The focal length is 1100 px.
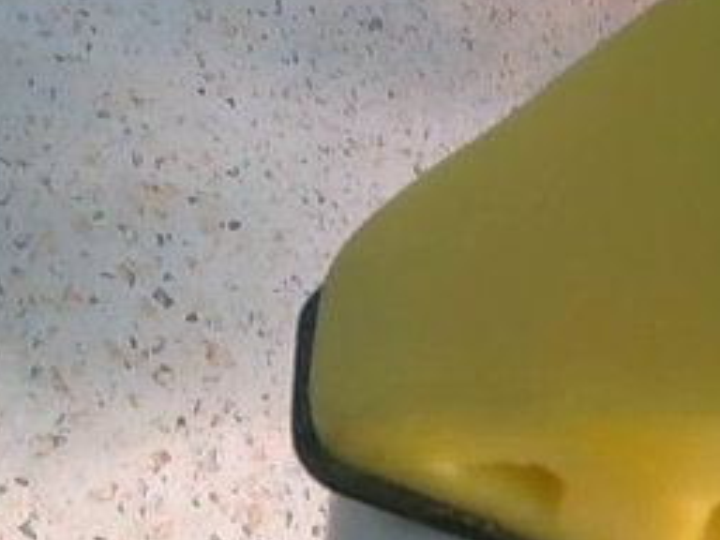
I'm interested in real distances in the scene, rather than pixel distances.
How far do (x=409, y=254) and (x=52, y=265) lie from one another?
159 mm

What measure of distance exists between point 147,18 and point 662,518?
0.707 ft

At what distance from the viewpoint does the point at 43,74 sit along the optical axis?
22.3 cm

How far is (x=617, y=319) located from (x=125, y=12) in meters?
0.21

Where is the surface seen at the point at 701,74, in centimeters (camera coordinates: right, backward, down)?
(1.8, -5.7, -1.1)

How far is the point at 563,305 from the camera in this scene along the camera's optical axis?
0.06 m

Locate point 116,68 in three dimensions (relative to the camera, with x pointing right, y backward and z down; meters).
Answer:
(-0.051, -0.238, -0.043)

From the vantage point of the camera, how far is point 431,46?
1.080 ft

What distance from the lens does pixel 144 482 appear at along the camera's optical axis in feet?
0.70

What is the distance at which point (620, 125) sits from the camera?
5.9 cm

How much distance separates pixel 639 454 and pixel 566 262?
0.036 feet

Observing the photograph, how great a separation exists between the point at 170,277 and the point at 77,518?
0.05 m

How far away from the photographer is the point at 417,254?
0.07 m

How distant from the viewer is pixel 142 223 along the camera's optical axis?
0.23 metres

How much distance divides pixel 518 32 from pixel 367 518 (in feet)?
1.07

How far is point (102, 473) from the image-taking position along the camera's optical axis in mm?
206

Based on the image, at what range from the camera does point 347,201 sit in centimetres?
27.9

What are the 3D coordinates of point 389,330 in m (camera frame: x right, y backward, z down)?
(0.002, -0.063, 0.003)
